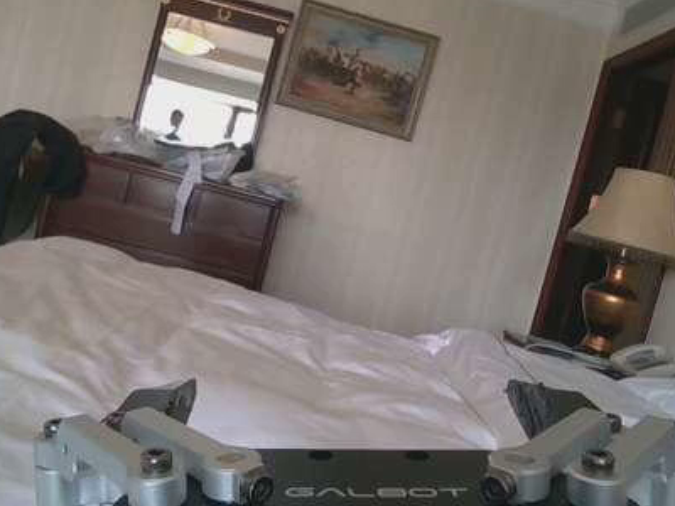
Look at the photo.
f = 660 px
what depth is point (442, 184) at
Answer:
386.7cm
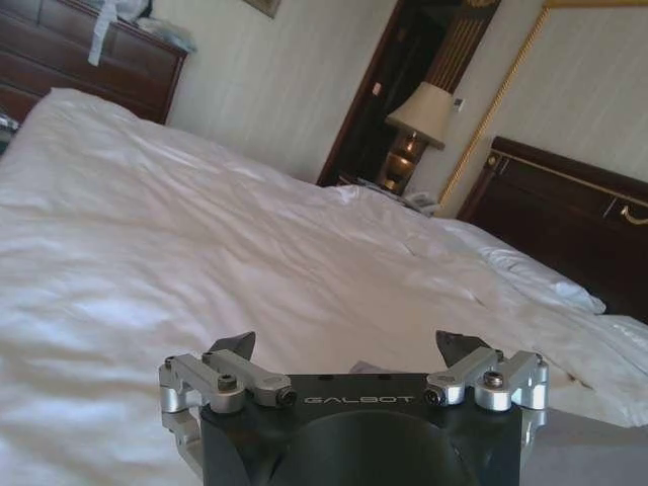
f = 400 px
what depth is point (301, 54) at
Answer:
340.6cm
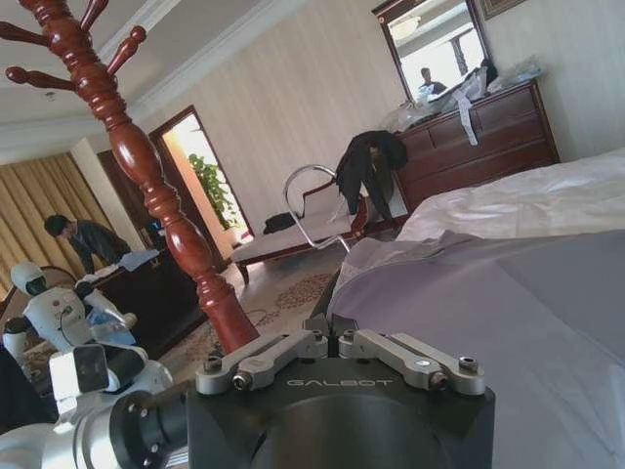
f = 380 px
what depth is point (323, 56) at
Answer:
365.0cm
